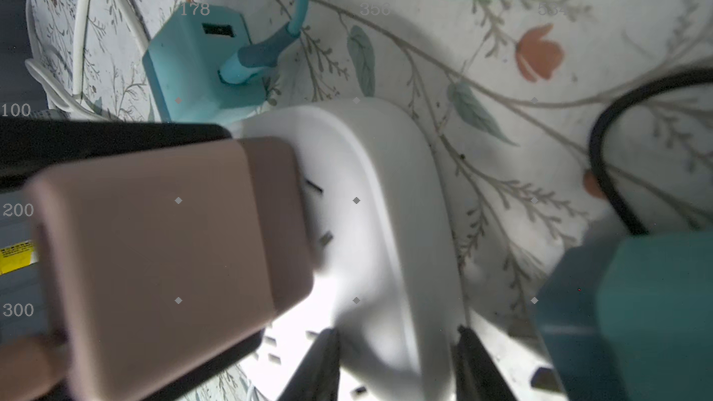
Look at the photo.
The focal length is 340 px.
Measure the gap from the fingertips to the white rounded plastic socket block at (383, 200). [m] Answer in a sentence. From the fingertips, the distance to the white rounded plastic socket block at (383, 200) comes to 0.044 m.
